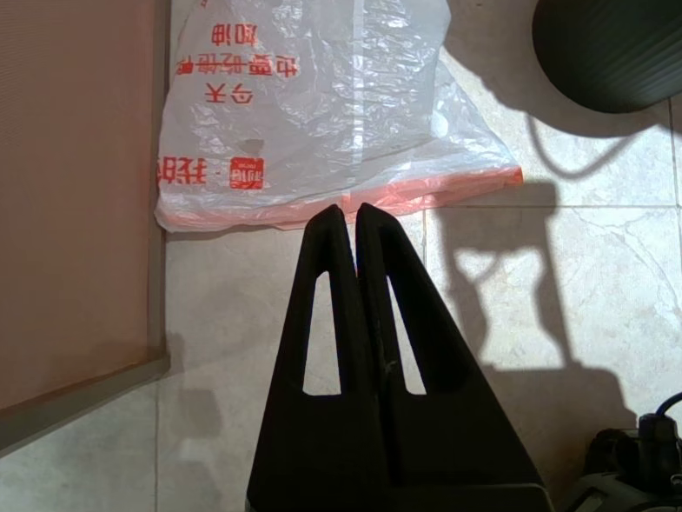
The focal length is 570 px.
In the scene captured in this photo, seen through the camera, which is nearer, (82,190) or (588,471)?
(82,190)

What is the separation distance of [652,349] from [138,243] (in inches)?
23.23

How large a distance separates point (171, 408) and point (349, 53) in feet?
1.402

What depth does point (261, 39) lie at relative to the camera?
54.9 cm

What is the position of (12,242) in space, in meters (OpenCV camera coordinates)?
(-0.188, -0.008, 0.311)

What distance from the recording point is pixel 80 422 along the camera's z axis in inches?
24.28

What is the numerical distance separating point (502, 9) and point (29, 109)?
589mm

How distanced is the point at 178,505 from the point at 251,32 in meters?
0.508

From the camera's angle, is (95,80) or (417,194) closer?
(95,80)

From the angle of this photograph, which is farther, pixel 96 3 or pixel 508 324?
pixel 508 324

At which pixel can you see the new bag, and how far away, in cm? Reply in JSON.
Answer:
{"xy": [317, 76], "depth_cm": 56.7}

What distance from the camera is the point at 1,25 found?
11.61 inches

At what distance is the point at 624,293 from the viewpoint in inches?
27.26

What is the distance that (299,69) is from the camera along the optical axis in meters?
0.563

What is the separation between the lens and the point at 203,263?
64.9 cm

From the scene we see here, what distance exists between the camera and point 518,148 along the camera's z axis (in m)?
0.698

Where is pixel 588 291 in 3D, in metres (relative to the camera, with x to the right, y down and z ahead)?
(0.287, 0.041, 0.689)

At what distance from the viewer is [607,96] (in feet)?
2.192
